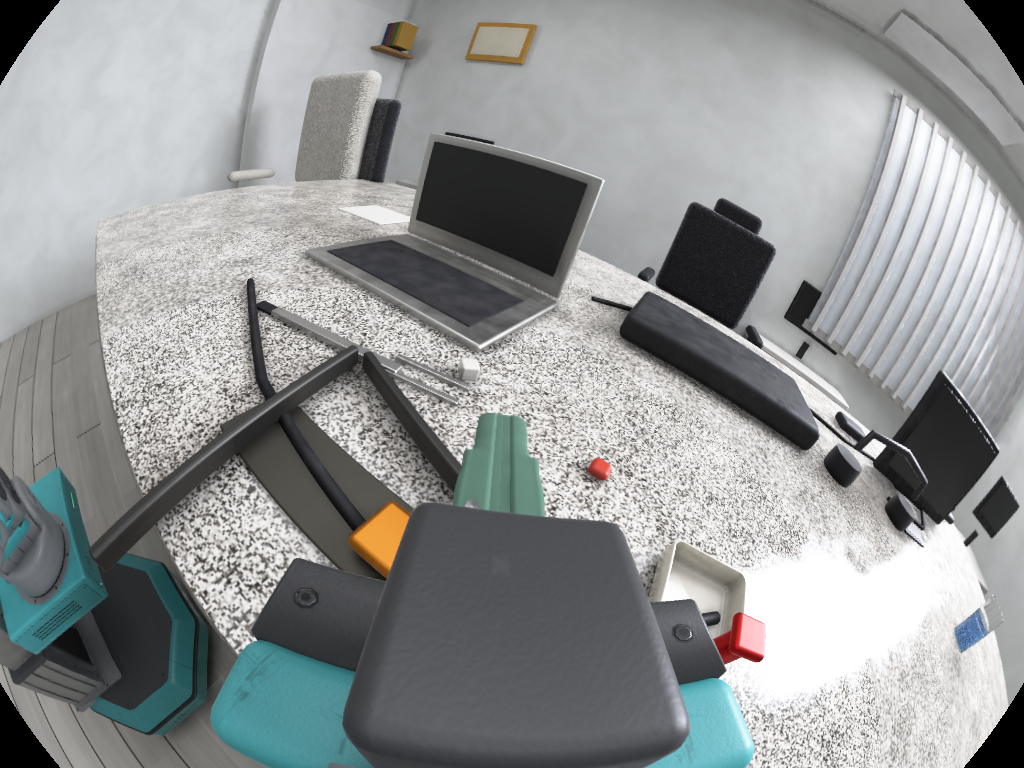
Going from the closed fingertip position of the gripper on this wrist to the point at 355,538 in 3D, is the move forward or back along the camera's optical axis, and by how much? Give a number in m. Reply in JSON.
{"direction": "forward", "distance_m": 0.040}

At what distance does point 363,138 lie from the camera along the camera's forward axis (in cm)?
139.3

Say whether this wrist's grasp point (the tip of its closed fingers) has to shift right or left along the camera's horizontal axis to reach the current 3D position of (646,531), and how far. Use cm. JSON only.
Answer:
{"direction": "right", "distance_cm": 13.8}

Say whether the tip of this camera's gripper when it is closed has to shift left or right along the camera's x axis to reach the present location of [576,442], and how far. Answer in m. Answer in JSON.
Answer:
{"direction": "right", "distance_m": 0.078}

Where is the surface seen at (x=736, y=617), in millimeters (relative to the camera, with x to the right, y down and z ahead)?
(128, 133, 145)

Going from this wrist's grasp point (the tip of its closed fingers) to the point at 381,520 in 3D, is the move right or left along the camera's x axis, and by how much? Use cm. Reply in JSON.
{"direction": "left", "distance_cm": 8.6}

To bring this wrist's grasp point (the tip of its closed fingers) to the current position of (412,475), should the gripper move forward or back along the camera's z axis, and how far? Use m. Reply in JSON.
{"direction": "forward", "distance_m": 0.129}

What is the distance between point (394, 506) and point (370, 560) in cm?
4.6

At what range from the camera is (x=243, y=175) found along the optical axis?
54.45 inches

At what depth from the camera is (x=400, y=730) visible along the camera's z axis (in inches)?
0.69

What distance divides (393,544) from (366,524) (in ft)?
0.078

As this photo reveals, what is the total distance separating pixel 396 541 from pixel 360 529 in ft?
0.086

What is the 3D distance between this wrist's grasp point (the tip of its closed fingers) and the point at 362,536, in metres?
0.131

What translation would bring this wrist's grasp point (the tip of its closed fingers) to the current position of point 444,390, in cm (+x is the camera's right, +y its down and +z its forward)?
(-7.2, -1.4, 23.5)

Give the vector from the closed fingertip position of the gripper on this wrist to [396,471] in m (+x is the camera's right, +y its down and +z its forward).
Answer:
(-0.095, 0.054, 0.127)

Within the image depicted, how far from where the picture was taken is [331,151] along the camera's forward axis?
1.429m

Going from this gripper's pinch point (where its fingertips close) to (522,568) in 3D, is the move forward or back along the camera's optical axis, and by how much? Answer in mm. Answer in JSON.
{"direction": "back", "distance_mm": 129}

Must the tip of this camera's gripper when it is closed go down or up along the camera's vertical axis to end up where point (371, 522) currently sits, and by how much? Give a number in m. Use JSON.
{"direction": "down", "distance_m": 0.074}

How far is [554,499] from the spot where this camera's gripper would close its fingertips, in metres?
0.183

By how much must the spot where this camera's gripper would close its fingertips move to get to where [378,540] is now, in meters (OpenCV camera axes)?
(-0.084, 0.083, 0.045)
